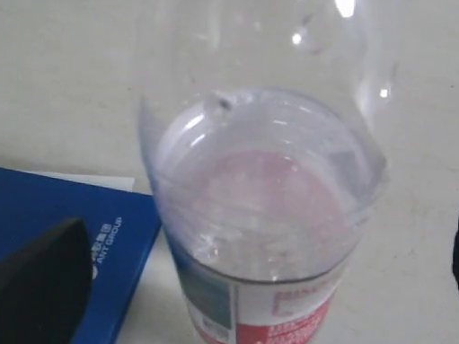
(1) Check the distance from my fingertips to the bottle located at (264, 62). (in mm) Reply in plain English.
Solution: The bottle located at (264, 62) is located 242 millimetres from the end effector's fingertips.
